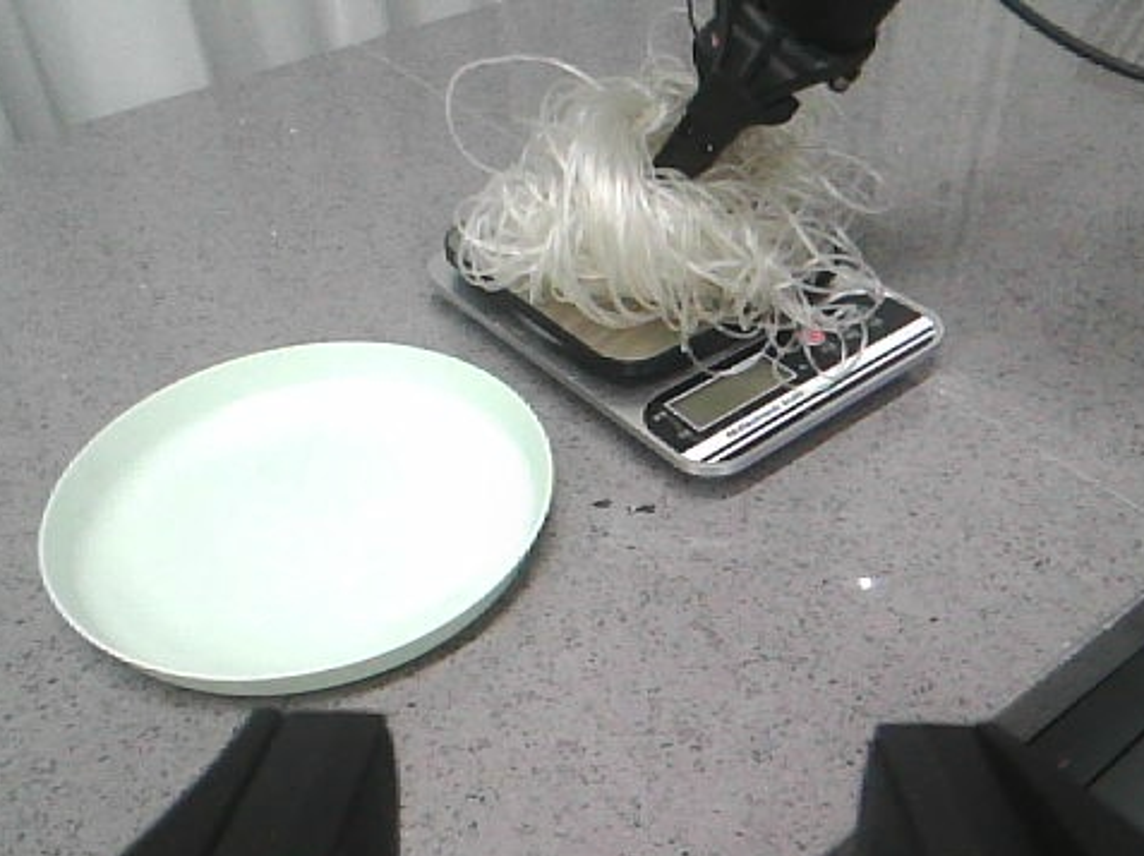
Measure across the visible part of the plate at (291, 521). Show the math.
True size ≈ 17.9 cm
Edge pixels: (46, 582), (551, 455)
Size in pixels = √((551 − 46)² + (582 − 455)²) = 521 px
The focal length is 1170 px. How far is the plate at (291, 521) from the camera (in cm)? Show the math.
Distance from the camera = focal length × true size / size in pixels = 1170 × 17.9 / 521 = 40.2 cm
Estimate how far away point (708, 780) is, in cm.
36.1
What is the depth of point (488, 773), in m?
0.364
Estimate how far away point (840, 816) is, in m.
0.351
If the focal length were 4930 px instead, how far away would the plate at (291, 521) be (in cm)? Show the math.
Distance from the camera = focal length × true size / size in pixels = 4930 × 17.9 / 521 = 169.4 cm
